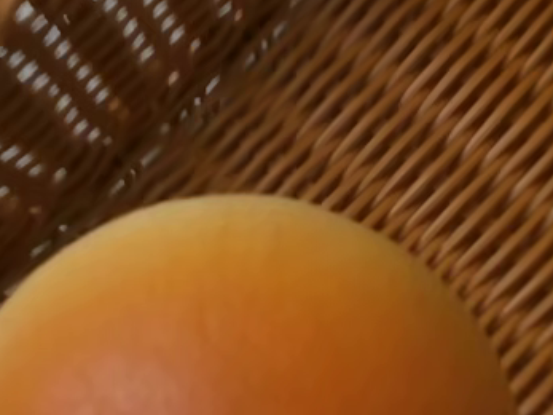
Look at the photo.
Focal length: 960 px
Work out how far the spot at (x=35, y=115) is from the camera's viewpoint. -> 211 mm
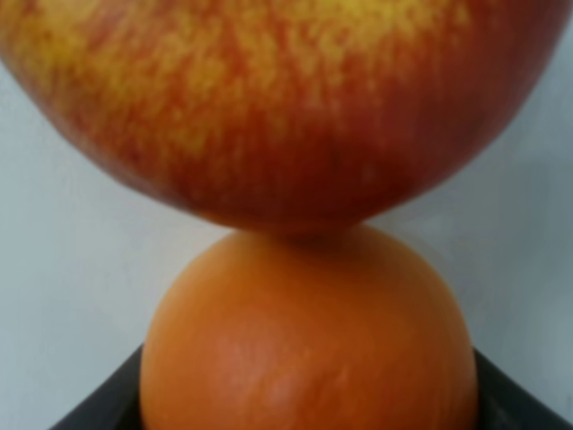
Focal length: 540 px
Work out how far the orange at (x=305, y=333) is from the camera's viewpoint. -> 77 mm
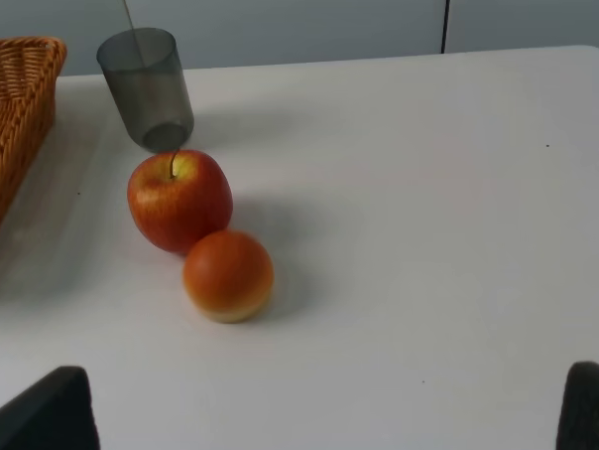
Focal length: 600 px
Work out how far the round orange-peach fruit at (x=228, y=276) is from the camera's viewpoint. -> 409 mm
